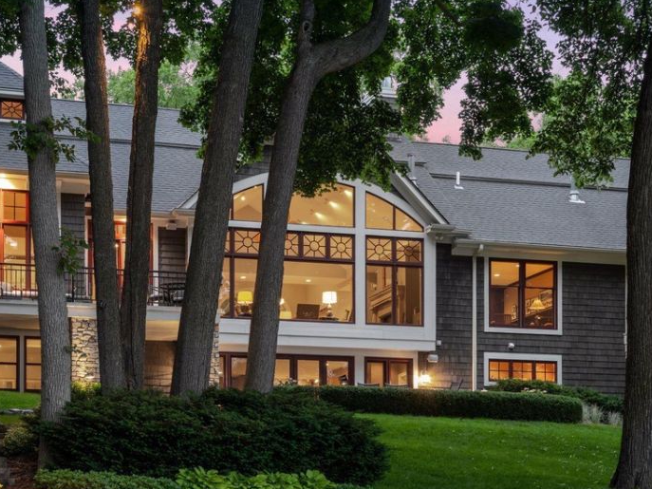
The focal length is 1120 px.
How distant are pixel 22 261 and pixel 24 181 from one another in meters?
1.79

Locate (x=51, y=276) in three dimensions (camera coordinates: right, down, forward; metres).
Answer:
(-3.31, 0.39, 13.37)

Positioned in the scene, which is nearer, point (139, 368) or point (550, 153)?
point (139, 368)

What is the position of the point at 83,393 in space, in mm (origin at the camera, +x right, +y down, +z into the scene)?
(-3179, 1952, 14514)

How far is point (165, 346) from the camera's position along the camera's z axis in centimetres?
2648

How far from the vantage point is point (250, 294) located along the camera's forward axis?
2705cm

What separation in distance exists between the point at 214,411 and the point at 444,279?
15.1 m

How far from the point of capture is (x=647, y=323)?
15.6 metres

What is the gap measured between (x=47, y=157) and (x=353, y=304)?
14421mm

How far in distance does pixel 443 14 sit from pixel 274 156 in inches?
224

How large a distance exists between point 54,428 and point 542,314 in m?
17.8

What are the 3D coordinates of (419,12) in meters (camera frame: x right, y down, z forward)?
(1.57, -3.90, 19.12)

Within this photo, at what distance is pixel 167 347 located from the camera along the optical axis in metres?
26.5

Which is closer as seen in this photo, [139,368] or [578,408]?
[139,368]

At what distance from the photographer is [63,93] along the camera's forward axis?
1806cm

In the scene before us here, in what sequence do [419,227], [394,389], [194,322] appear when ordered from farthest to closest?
[419,227]
[394,389]
[194,322]

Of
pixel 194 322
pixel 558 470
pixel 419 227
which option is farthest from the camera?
pixel 419 227

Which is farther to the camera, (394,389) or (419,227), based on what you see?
(419,227)

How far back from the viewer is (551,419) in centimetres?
2339

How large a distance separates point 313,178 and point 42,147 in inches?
274

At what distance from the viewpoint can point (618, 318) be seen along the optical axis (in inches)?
1124

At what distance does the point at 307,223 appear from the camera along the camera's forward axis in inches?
1066

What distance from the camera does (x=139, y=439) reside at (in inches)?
490
